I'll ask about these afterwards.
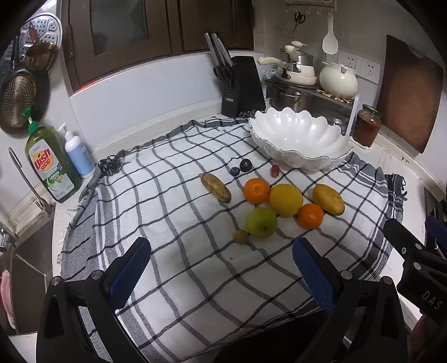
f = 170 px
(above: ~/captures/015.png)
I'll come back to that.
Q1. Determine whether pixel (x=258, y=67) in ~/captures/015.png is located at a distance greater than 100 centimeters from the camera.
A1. no

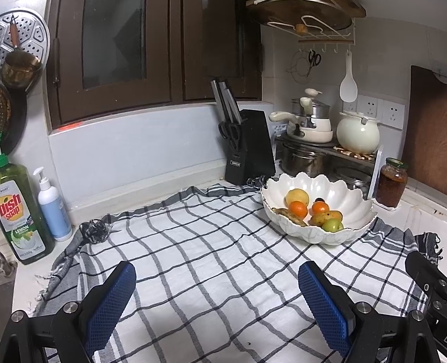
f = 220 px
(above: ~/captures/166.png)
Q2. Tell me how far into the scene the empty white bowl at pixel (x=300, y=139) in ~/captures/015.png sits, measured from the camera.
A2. It's roughly 47.5 centimeters from the lens.

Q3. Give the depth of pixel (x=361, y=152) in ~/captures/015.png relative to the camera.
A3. Roughly 44.1 centimeters from the viewpoint.

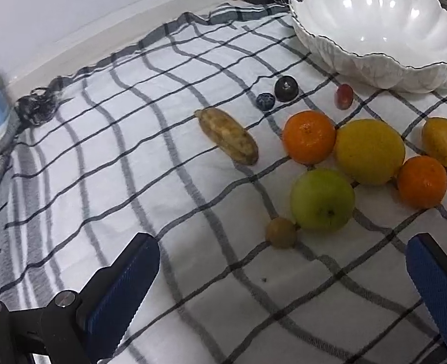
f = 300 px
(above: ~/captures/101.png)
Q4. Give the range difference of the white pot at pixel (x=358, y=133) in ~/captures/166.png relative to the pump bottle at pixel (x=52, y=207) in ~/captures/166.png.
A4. 21.0 centimeters more distance.

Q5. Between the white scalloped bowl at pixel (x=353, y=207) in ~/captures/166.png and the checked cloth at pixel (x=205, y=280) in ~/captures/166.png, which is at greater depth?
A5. That's the white scalloped bowl.

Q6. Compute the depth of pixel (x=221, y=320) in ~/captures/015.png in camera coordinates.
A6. Roughly 18.2 centimeters.

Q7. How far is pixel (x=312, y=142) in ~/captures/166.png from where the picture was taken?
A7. It's about 70.3 centimeters away.

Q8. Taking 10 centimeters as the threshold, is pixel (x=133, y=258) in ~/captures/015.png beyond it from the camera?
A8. no

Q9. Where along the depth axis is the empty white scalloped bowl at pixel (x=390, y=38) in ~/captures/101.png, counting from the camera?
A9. 38.3 centimeters or so.

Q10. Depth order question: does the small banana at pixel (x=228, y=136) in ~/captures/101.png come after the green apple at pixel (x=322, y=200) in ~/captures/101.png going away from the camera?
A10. yes

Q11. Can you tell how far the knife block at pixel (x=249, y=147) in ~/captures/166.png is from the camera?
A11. It's 64.3 centimeters away.

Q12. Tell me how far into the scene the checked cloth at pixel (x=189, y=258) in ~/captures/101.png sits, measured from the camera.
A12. The depth is 23.7 centimeters.

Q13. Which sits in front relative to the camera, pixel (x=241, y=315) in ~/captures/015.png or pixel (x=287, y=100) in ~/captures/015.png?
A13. Should be pixel (x=241, y=315) in ~/captures/015.png.

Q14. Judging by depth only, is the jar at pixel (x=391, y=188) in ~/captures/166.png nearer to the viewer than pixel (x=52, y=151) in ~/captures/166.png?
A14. no

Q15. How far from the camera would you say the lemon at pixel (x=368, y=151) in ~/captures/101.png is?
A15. Depth: 21.6 centimeters.

